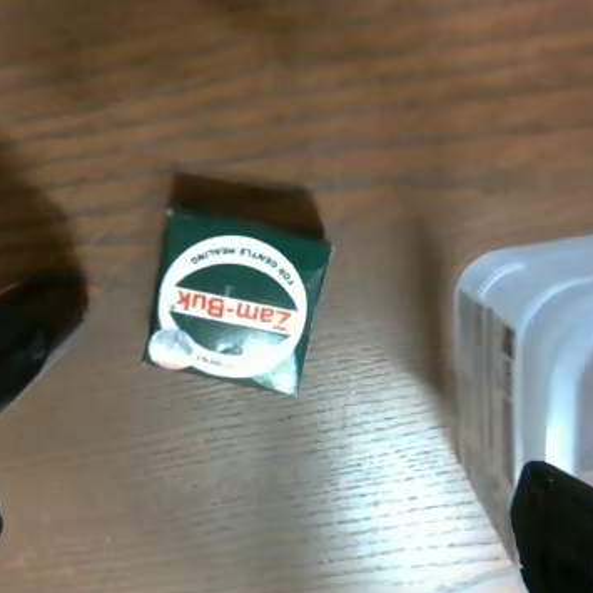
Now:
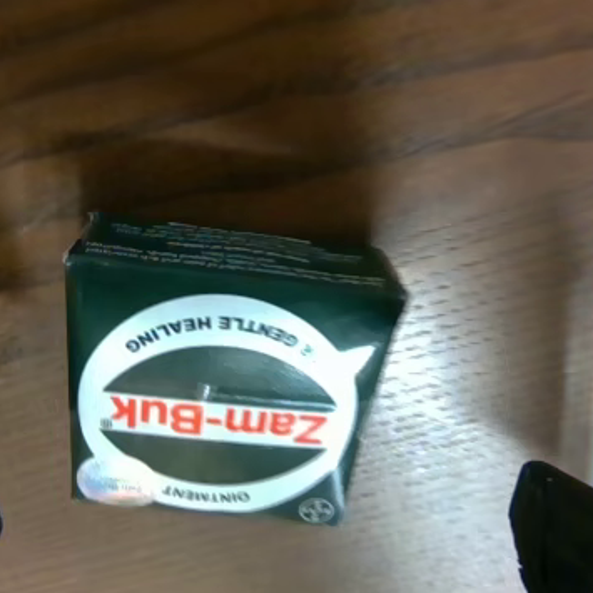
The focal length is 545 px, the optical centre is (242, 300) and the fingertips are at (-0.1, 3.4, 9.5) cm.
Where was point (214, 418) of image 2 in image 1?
[230, 308]
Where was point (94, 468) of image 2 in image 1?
[160, 337]
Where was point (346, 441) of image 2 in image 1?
[301, 332]
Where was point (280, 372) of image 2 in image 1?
[268, 283]
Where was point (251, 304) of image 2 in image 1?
[256, 243]
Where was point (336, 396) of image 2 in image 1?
[296, 301]
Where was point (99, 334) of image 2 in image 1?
[178, 252]
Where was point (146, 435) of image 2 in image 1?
[193, 316]
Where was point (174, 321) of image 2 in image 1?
[217, 248]
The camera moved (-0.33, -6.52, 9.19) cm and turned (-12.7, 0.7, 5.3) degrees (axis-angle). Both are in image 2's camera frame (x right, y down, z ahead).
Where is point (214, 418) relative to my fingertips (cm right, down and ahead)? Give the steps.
In image 1: (230, 308)
Lens distortion: small
Without the rotation = (230, 308) rotated by (12.7, -0.7, -5.3) degrees = (218, 187)
Disparity in y = 187 - 418 = -231 px
Pixels from centre = 187 - 300 = -113 px
Depth = (focal length · move down - pixels from centre · move ahead) / disparity = (545 · (-6.52) - (-113) · 9.19) / (-231) = (-3553.4 - (-1038.47)) / (-231) = -2514.93 / (-231) = 10.9 cm
Right of the camera = (x - centre x) · depth / focal length = (214 - 242) · 10.9 / 545 = -0.6 cm
Down from the camera = (y - centre y) · depth / focal length = (418 - 300) · 10.9 / 545 = 2.4 cm
From the fingertips = (right, down, depth) - fingertips = (-0.6, 2.4, 10.9) - (-0.1, 3.4, 9.5) = (-0.5, -1.0, 1.4) cm
Is that point where the fingertips would close? no
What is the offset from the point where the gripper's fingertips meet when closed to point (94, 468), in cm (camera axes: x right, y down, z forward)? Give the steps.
In image 1: (160, 337)
Lens distortion: small
Without the rotation = (160, 337) rotated by (12.7, -0.7, -5.3) degrees = (151, 223)
Disparity in y = 223 - 468 = -245 px
Pixels from centre = 223 - 300 = -77 px
Depth = (focal length · move down - pixels from centre · move ahead) / disparity = (545 · (-6.52) - (-77) · 9.19) / (-245) = (-3553.4 - (-707.63)) / (-245) = -2845.77 / (-245) = 11.6 cm
Right of the camera = (x - centre x) · depth / focal length = (94 - 242) · 11.6 / 545 = -3.2 cm
Down from the camera = (y - centre y) · depth / focal length = (468 - 300) · 11.6 / 545 = 3.6 cm
From the fingertips = (right, down, depth) - fingertips = (-3.2, 3.6, 11.6) - (-0.1, 3.4, 9.5) = (-3.1, 0.2, 2.1) cm
Is that point where the fingertips would close? no
